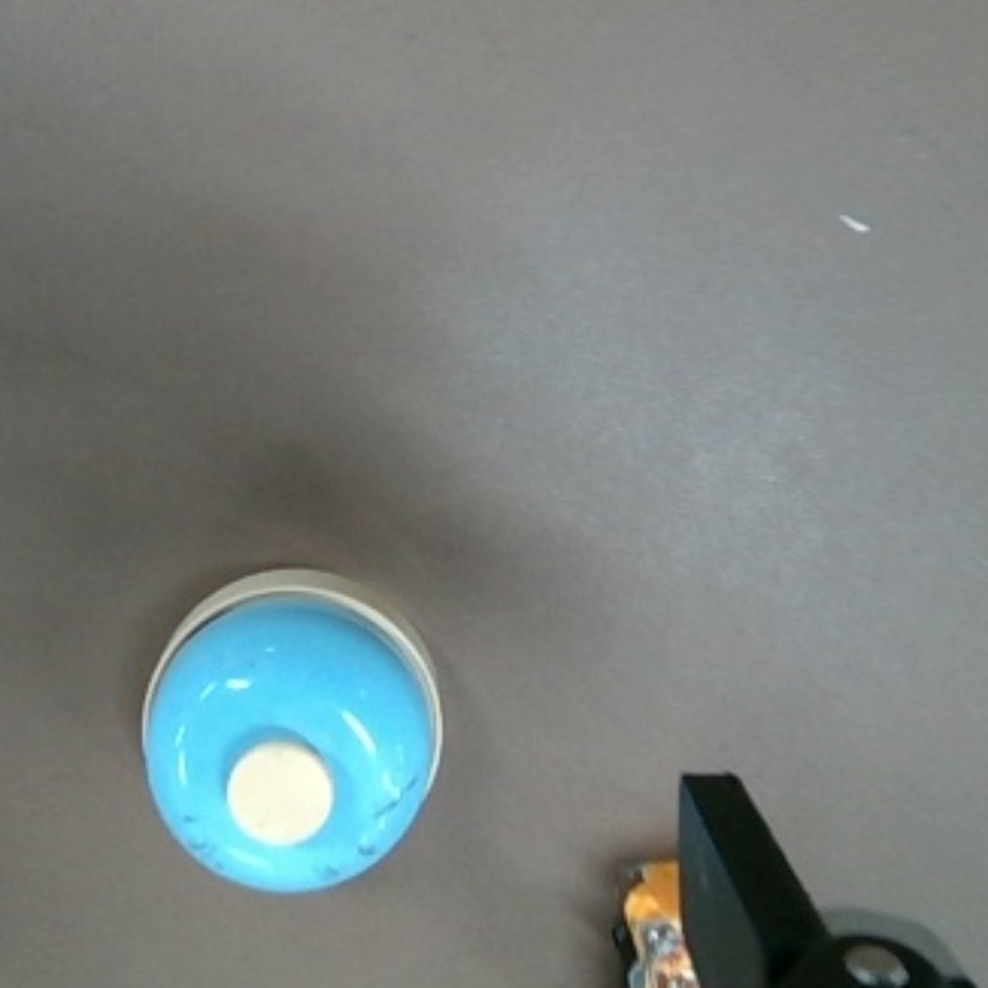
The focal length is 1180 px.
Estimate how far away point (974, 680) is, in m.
0.258
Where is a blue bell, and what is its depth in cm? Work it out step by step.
Position in the image: (289, 731)
Opposite edges: (164, 651), (414, 823)
Apparent size = sqrt((414 - 164)^2 + (823 - 651)^2) = 303 px
Actual size ≈ 6.1 cm
Depth = focal length * actual size / apparent size = 1180 * 6.1 / 303 = 23.8 cm
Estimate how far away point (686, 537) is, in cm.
25.6
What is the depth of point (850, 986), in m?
0.101
